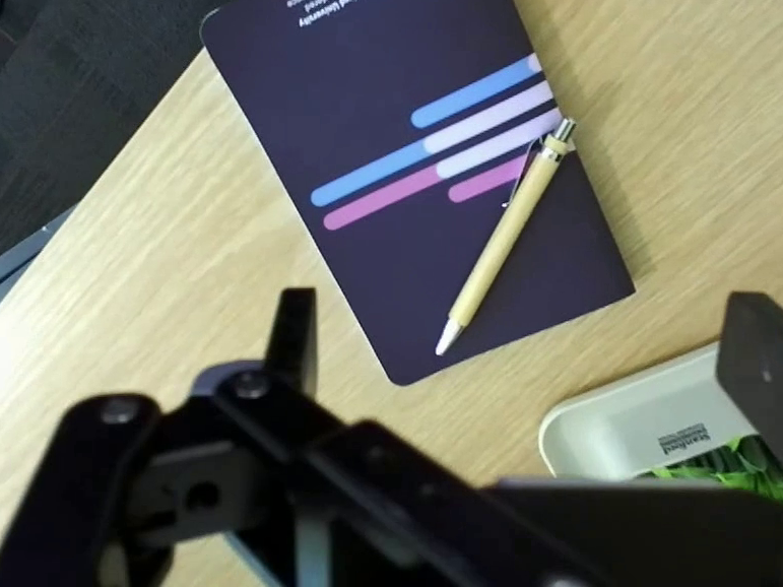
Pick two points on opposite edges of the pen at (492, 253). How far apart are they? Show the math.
True size ≈ 13.7 cm
Opposite edges: (436, 348), (571, 120)
Size in the image = √((571 − 436)² + (348 − 120)²) = 265 px
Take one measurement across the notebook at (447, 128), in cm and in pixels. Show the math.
True size ≈ 13.5 cm
Opposite edges: (289, 197), (548, 86)
Size in the image = √((548 − 289)² + (197 − 86)²) = 282 px
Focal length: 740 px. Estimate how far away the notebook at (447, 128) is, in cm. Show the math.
Distance = focal length × true size / size in the image = 740 × 13.5 / 282 = 35.4 cm
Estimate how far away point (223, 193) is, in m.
0.384
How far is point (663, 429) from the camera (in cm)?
38.7
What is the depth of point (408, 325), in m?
0.391
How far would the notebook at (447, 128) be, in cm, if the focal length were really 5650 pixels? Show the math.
Distance = focal length × true size / size in the image = 5650 × 13.5 / 282 = 270.5 cm
